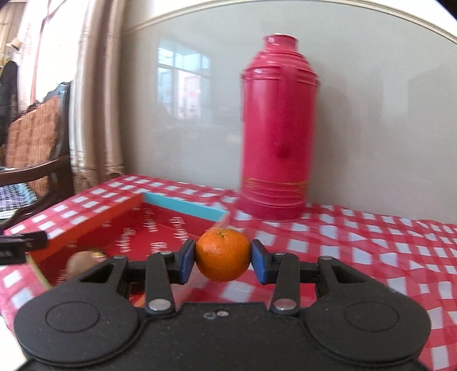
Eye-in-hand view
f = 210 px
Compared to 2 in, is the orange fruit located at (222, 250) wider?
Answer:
Nope
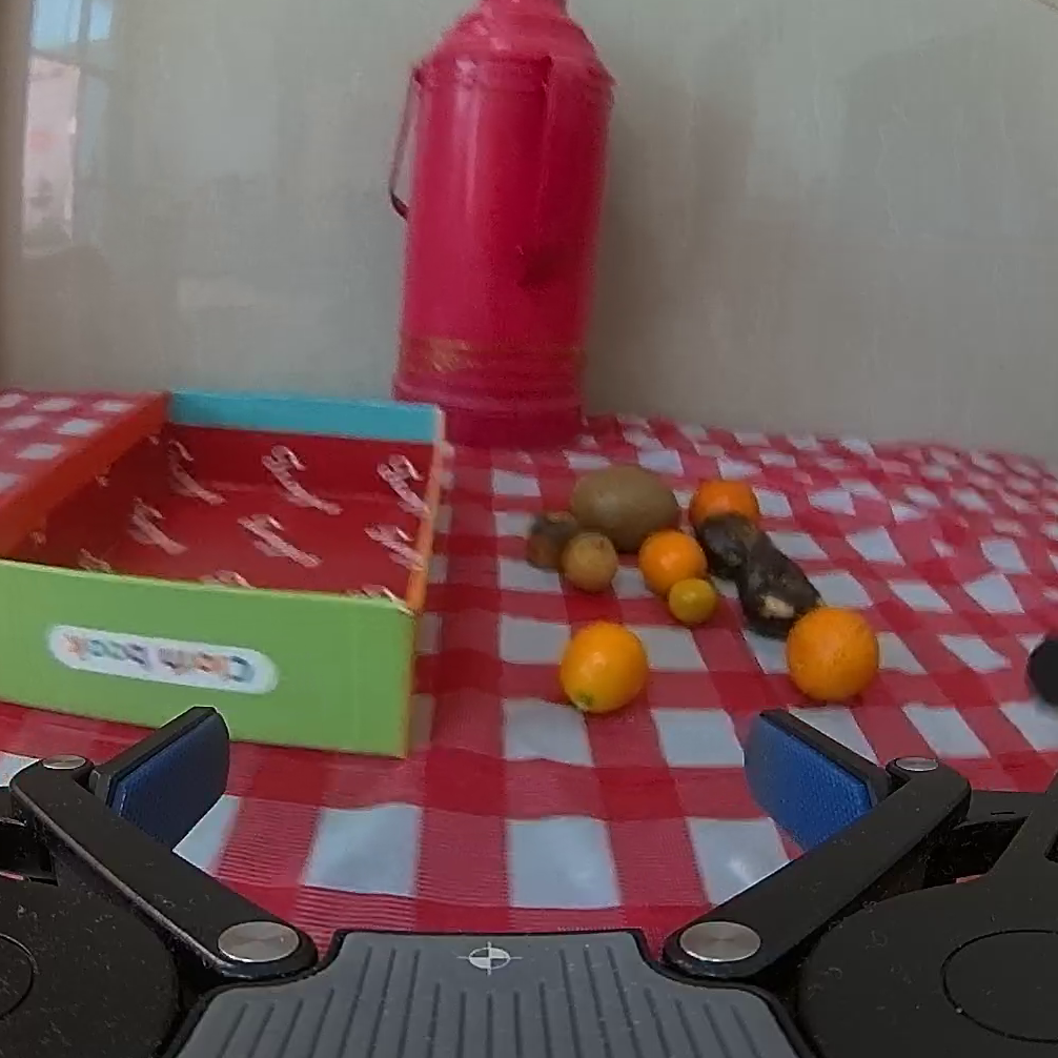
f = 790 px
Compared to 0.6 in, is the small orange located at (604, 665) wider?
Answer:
Yep
